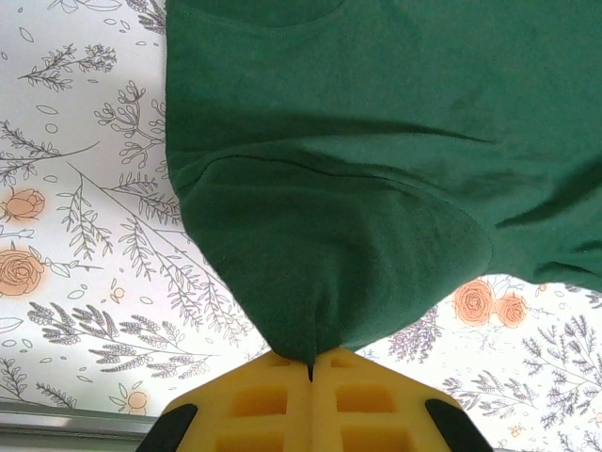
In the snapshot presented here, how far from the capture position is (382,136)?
267mm

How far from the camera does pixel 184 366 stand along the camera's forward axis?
233 millimetres

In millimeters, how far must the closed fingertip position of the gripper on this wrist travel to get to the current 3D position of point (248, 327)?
160

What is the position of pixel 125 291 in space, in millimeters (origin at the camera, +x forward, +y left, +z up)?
(225, 111, -40)

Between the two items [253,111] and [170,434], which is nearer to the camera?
[170,434]

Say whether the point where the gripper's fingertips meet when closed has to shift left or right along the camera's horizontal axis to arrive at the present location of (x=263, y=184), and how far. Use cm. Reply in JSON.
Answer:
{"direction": "left", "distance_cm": 2.7}

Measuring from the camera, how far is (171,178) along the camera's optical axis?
0.233m

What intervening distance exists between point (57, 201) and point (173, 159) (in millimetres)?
71

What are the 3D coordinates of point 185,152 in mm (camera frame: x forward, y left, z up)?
(236, 77, 48)

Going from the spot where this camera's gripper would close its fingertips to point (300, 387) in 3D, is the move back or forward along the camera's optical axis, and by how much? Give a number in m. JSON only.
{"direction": "back", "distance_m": 0.025}

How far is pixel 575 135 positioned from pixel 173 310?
0.364 metres

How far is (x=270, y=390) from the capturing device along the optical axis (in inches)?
2.80

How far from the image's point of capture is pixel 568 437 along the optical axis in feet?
1.049

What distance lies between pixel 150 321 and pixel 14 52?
0.587 feet

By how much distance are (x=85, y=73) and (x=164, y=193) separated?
87mm

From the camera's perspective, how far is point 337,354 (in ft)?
0.272

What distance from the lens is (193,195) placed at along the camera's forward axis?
22.0 centimetres

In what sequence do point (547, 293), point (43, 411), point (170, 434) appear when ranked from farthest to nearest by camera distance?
point (547, 293)
point (43, 411)
point (170, 434)

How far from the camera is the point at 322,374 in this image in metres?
0.074

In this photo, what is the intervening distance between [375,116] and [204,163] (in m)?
0.130

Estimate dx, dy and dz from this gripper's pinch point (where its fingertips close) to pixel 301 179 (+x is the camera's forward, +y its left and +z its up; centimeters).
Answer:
(14.3, 0.4, 6.5)

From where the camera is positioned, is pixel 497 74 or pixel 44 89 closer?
pixel 44 89

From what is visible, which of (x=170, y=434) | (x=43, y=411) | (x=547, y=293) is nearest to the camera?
(x=170, y=434)

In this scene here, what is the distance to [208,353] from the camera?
0.238 meters

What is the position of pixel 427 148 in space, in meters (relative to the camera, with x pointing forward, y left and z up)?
(0.274, -0.092, 0.059)

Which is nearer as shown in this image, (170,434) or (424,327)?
(170,434)

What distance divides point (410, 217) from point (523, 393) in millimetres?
197
